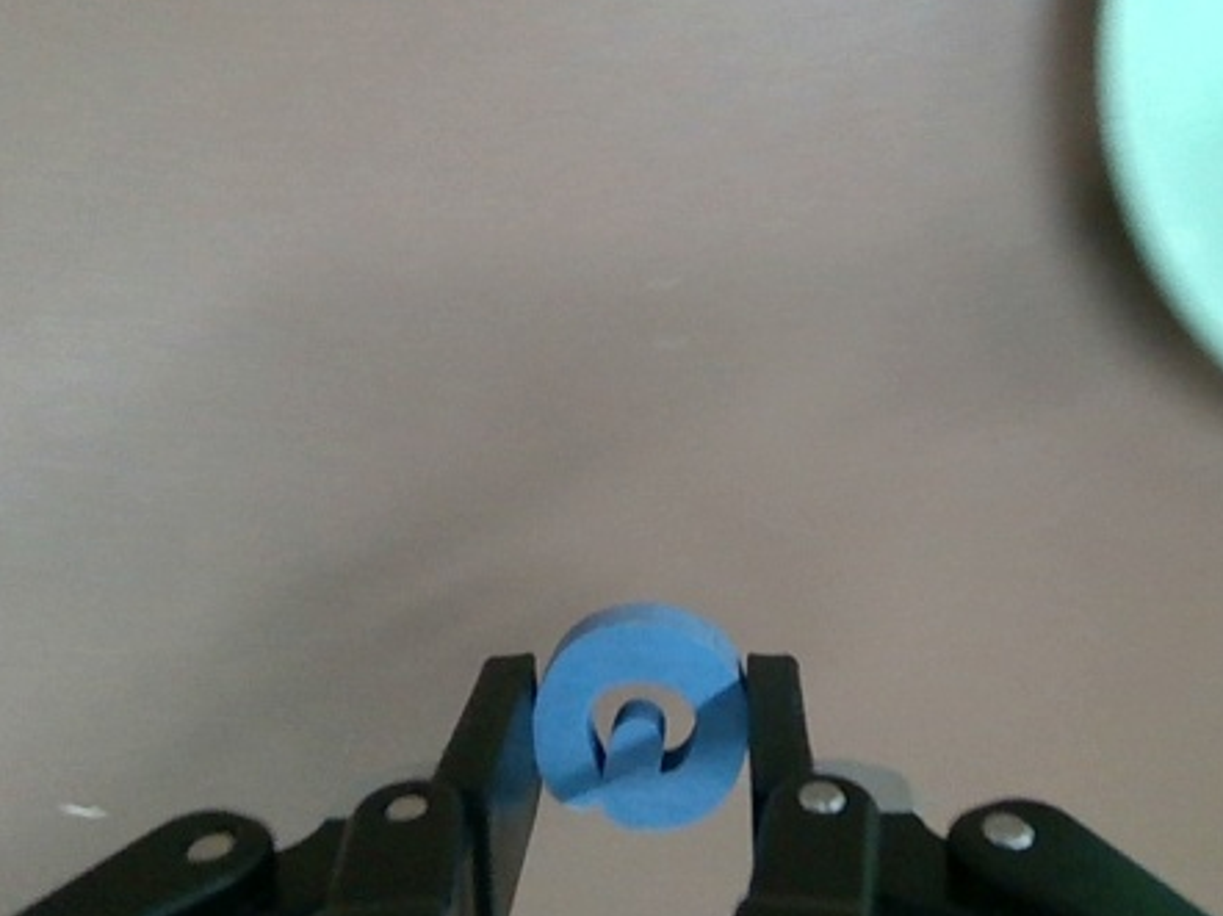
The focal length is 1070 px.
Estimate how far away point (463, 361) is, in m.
0.261
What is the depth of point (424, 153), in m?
0.253
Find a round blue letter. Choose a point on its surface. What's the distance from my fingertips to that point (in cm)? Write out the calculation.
Where the fingertips would meet: pixel (638, 712), depth: about 16.4 cm
Round blue letter: pixel (637, 718), depth: about 15.2 cm
Forward = object depth - fingertip depth = 15.2 - 16.4 = -1.2 cm
Right of the fingertips: about 0.1 cm
Down from the fingertips: about -0.3 cm
Straight-line distance = sqrt(forward^2 + right^2 + down^2) = sqrt((-1.2)^2 + 0.1^2 + (-0.3)^2) = 1.2 cm
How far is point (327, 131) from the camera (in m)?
0.251
